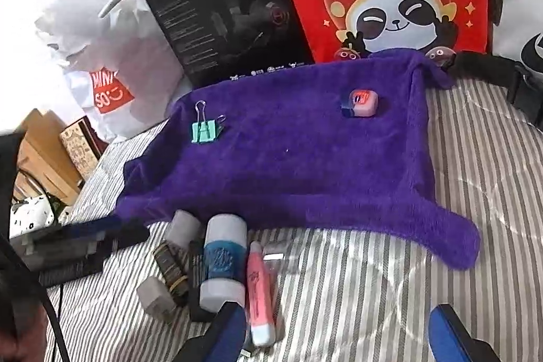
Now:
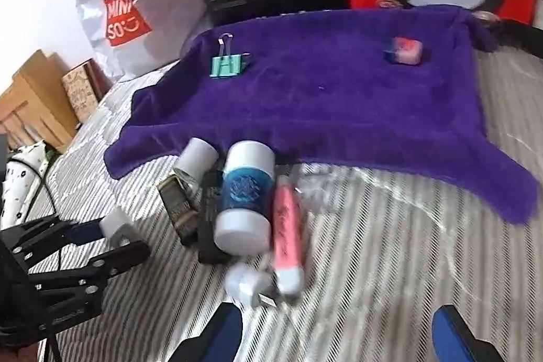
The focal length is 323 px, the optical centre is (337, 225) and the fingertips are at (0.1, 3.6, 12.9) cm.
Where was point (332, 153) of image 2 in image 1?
[294, 221]
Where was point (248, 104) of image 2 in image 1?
[225, 171]
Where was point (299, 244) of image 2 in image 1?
[270, 303]
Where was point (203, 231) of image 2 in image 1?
[192, 295]
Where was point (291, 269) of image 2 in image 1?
[263, 325]
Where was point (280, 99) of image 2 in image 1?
[252, 164]
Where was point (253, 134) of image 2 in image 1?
[228, 206]
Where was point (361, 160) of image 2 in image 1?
[320, 224]
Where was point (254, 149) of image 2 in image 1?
[229, 222]
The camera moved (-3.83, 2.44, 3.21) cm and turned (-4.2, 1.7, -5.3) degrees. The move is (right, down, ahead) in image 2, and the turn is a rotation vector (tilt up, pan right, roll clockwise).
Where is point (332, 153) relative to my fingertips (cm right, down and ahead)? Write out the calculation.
Match in image 1: (294, 221)
Lens distortion: small
Corrected for the turn = (294, 221) rotated by (4.2, -1.7, 5.3) degrees = (286, 193)
Shift in x = 286 - 332 = -46 px
Pixels from centre = 286 - 337 = -51 px
Depth = (focal length * move right - pixels from centre * move ahead) / shift = (323 * (-3.83) - (-51) * 3.21) / (-46) = (-1237.09 - (-163.71)) / (-46) = -1073.38 / (-46) = 23.3 cm
Right of the camera = (x - centre x) * depth / focal length = (332 - 337) * 23.3 / 323 = -0.4 cm
Down from the camera = (y - centre y) * depth / focal length = (153 - 225) * 23.3 / 323 = -5.2 cm
Offset = (right, down, depth) - fingertips = (-0.4, -5.2, 23.3) - (0.1, 3.6, 12.9) = (-0.5, -8.8, 10.4) cm
Is that point where the fingertips would close? no
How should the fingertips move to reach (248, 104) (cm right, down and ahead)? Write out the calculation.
Match in image 1: (225, 171)
Lens distortion: too large to triangulate
Depth by eye ~ 29.6 cm
Right of the camera ~ -8.8 cm
Down from the camera ~ -12.0 cm
Offset = (right, down, depth) - fingertips = (-8.8, -12.0, 29.6) - (0.1, 3.6, 12.9) = (-8.9, -15.6, 16.7) cm
Is that point where the fingertips would close? no
